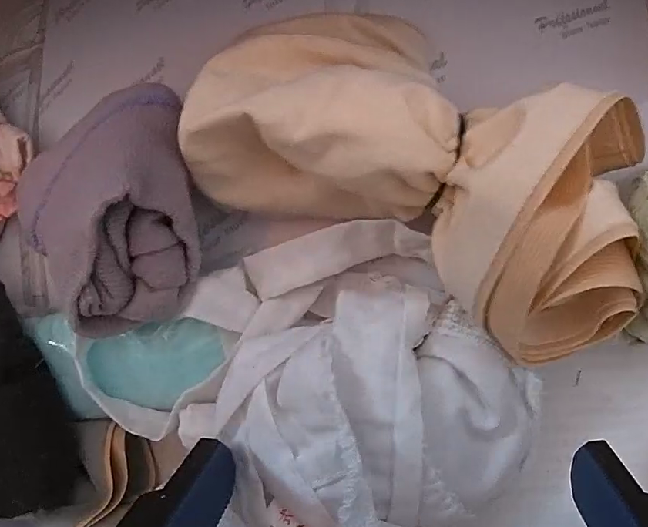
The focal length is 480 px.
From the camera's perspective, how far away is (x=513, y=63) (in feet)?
0.514

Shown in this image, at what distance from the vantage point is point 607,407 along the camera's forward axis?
0.154 meters

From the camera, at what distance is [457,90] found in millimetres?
161

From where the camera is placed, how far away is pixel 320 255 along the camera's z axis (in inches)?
5.98

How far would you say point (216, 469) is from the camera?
0.101 metres

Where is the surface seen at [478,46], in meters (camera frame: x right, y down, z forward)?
(0.055, -0.083, 0.160)

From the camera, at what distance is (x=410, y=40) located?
0.159 metres

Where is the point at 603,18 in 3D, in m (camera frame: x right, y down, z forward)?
(0.107, -0.103, 0.149)

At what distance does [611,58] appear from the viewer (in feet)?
0.486

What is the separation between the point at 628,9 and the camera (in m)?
0.146

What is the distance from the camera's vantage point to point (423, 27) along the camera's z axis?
0.165 meters

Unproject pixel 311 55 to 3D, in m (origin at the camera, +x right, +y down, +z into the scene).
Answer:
(-0.006, -0.069, 0.148)
